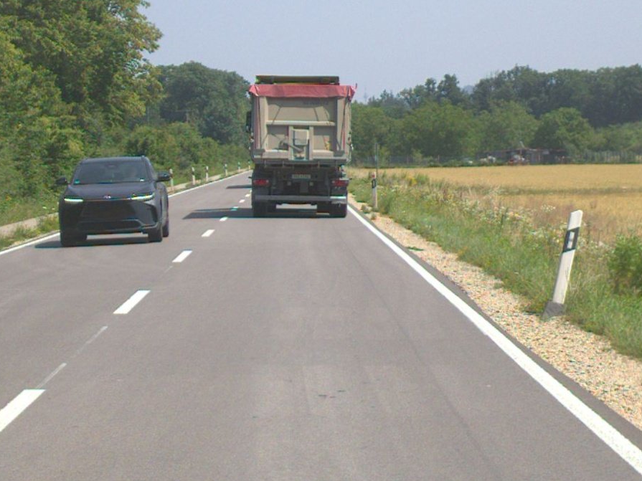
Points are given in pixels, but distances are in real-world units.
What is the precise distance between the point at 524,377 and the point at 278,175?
4487cm

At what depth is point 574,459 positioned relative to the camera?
1257 cm

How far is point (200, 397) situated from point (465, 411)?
1.83 metres

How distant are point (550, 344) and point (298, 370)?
377 centimetres

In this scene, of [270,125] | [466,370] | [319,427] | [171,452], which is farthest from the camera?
[270,125]

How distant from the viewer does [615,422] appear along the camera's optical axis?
46.7ft

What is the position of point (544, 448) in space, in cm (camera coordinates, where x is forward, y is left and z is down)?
(1304, -118, 110)

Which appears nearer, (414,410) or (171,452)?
(171,452)

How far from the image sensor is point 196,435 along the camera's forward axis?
13500 millimetres

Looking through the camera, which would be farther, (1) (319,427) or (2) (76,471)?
(1) (319,427)

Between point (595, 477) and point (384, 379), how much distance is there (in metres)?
5.22

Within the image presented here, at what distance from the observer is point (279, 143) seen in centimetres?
6119

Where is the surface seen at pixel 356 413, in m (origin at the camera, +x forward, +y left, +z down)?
(14.70, -0.21, 1.03)

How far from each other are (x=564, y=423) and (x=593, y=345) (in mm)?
6533

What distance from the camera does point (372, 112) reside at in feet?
203

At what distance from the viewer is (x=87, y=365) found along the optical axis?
17943 mm

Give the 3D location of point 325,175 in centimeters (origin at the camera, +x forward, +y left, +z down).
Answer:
(6206, -12, -163)

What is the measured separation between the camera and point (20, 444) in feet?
43.2

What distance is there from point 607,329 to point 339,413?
8119 mm

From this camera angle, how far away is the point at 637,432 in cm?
1373

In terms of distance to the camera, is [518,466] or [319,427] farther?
[319,427]

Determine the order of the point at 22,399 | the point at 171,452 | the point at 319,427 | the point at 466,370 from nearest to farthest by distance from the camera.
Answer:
1. the point at 171,452
2. the point at 319,427
3. the point at 22,399
4. the point at 466,370

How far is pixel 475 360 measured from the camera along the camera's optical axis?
1859 cm
